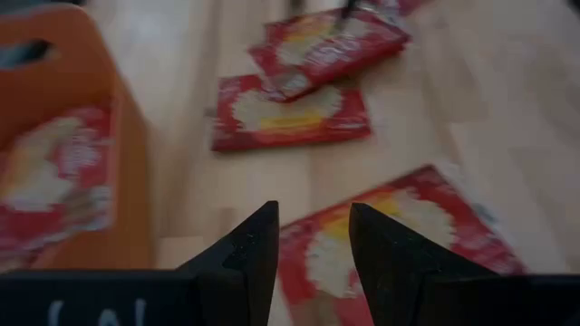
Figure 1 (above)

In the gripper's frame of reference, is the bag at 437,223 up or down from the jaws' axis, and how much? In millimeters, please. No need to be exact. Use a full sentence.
On the wrist cam picture, the bag at 437,223 is away from where the fingers aim, vertically, by 58 mm down.
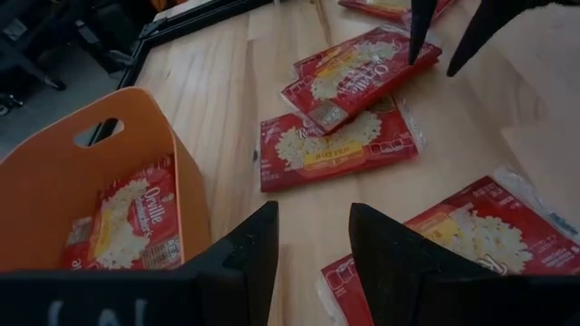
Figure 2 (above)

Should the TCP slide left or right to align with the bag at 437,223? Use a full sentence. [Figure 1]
Compared with the jaws, the bag at 437,223 is off to the right.
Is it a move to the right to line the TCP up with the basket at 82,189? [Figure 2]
no
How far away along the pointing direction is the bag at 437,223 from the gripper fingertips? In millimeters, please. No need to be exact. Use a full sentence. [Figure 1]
The approach-axis offset between the TCP and the bag at 437,223 is 91 mm.
